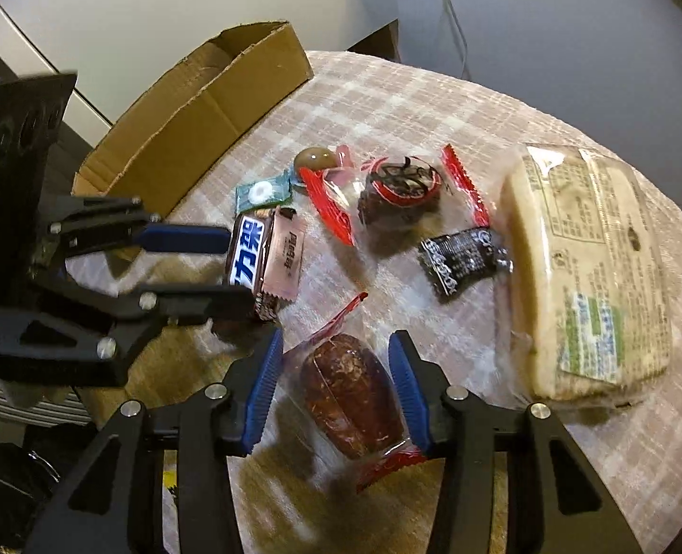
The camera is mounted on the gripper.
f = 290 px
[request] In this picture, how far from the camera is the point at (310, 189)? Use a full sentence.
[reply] In camera coordinates, the point at (310, 189) has a depth of 138 mm.
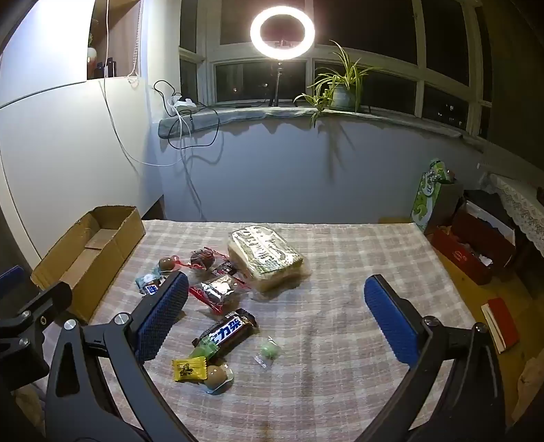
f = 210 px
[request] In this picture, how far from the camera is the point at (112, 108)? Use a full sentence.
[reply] In camera coordinates, the point at (112, 108) has a depth of 454 mm.
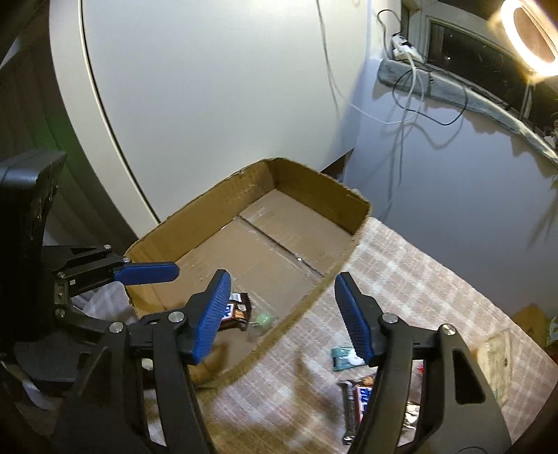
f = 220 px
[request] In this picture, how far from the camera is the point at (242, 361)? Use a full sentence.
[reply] In camera coordinates, the point at (242, 361) has a depth of 136 mm.
